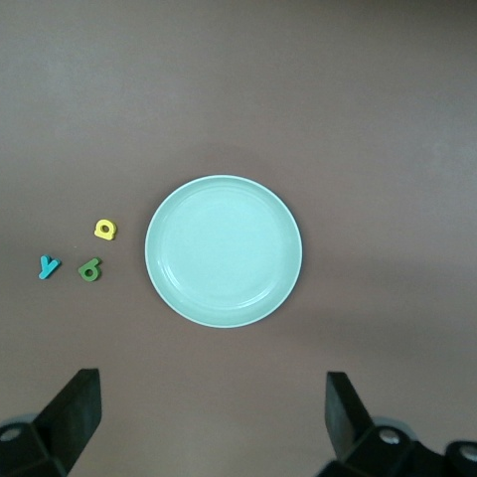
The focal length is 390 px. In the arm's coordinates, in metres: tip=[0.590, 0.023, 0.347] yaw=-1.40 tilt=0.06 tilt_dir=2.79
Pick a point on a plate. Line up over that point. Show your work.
Plate: pixel (223, 243)
Where the gripper would land: (239, 241)
Offset right in the image ≈ -0.022 m
Offset up in the image ≈ -0.003 m
Image right, in the arm's axes = (cos(yaw), sin(yaw)) = (cos(-1.40), sin(-1.40)) = (0.170, -0.985)
Image up, in the arm's axes = (-sin(yaw), cos(yaw)) = (0.985, 0.170)
Move = offset right * image right + offset up * image up = -0.022 * (0.170, -0.985) + (-0.003) * (0.985, 0.170) = (-0.007, 0.021) m
Target = tip + move = (0.590, 0.023) + (-0.007, 0.021) = (0.583, 0.044) m
Length of the move = sqrt((-0.007)^2 + 0.021^2) = 0.022 m
Lined up before moving (within 0.02 m)? 0.022 >= 0.02, so no
